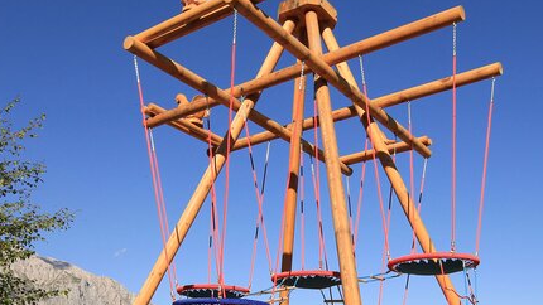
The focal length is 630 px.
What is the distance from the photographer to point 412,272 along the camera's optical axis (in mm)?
10953

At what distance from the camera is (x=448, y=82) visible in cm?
1236

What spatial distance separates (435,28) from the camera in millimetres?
10029

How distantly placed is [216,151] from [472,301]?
561cm

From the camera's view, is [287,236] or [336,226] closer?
[336,226]

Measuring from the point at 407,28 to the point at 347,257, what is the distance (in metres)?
3.89

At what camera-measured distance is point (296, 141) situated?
13.8 metres

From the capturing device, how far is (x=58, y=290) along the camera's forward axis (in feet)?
28.8

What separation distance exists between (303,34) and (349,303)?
220 inches

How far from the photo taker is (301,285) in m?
13.1

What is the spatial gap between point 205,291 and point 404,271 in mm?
3735

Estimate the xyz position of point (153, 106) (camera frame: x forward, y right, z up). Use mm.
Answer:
(13299, -2430, 935)

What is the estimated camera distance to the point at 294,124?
1381 centimetres

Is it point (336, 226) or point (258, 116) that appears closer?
point (336, 226)

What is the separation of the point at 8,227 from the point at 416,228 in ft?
24.4

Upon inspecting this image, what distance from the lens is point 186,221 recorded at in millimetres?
11891

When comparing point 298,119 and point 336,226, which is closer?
point 336,226

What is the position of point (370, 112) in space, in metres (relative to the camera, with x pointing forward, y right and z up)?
(12.84, 2.05, 0.80)

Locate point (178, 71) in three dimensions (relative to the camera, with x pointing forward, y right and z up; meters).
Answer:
(11.39, -1.63, 1.43)

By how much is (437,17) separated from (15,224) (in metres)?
7.05

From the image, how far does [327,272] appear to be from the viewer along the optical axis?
1243cm
